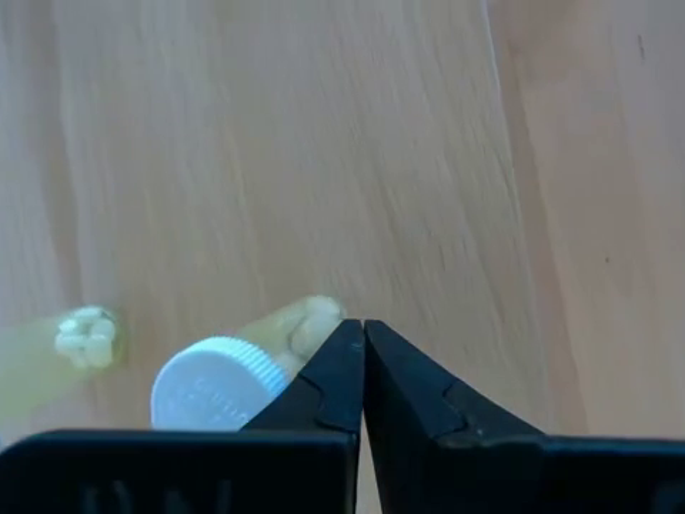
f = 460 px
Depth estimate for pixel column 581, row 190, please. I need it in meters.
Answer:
0.255 m.
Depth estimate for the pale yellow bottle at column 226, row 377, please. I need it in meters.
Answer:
0.093 m.
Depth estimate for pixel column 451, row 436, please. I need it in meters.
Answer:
0.057 m.
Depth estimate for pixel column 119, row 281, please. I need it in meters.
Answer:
0.156 m.
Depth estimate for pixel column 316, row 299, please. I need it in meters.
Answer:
0.140 m.
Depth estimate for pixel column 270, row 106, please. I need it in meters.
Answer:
0.137 m.
